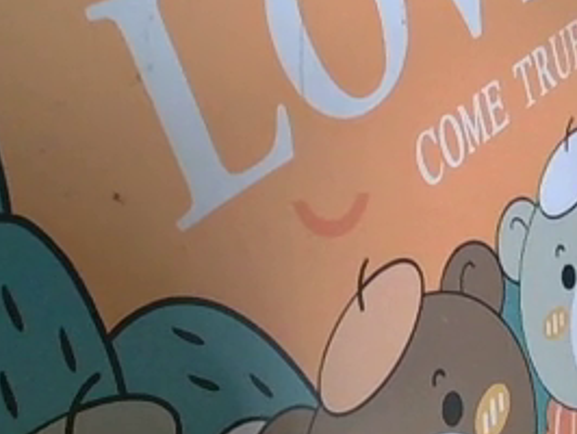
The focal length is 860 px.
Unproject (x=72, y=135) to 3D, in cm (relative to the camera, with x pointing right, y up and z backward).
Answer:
(-2.0, 0.8, -8.1)

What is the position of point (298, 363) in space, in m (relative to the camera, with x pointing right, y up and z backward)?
(0.001, -0.017, -0.101)

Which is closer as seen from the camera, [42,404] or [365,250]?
[42,404]

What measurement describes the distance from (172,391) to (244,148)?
2.7cm

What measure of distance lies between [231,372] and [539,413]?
0.062 metres

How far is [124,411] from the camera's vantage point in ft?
0.284

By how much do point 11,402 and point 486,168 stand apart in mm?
73

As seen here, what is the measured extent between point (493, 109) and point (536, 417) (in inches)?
1.97

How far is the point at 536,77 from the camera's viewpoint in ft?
0.426

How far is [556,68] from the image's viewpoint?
0.133m

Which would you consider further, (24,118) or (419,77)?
(419,77)

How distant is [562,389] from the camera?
0.138 meters

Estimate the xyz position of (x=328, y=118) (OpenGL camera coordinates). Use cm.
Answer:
(0.5, 1.2, -10.3)

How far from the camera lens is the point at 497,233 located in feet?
0.411

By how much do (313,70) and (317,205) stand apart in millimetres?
16

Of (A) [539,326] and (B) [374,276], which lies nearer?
(B) [374,276]

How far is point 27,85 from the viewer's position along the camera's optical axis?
0.078 m

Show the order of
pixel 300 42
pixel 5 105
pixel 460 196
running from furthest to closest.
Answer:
1. pixel 460 196
2. pixel 300 42
3. pixel 5 105

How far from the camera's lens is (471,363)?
0.123m

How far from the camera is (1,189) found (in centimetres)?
7.7

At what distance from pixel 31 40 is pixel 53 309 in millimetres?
25

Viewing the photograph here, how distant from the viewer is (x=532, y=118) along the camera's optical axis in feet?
0.426

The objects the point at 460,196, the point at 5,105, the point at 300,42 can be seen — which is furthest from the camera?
the point at 460,196
